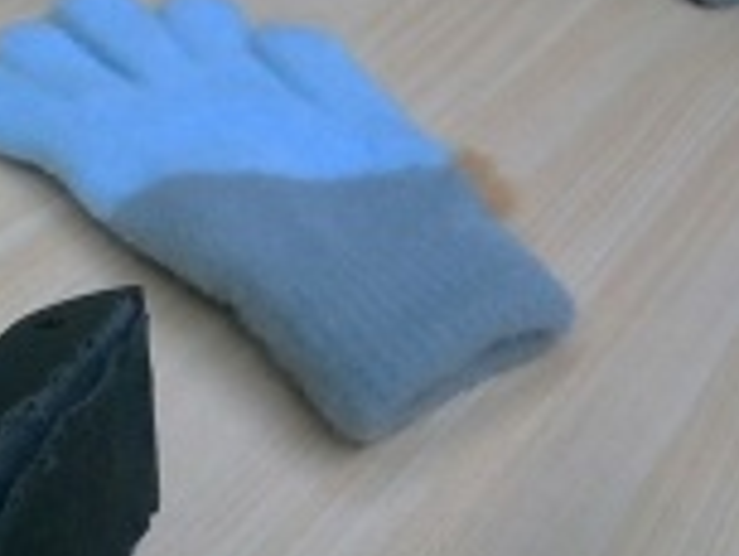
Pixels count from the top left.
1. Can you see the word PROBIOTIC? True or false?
false
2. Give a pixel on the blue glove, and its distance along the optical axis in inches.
x=263, y=205, 7.6 in
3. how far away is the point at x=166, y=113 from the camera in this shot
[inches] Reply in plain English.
About 8.5 in.
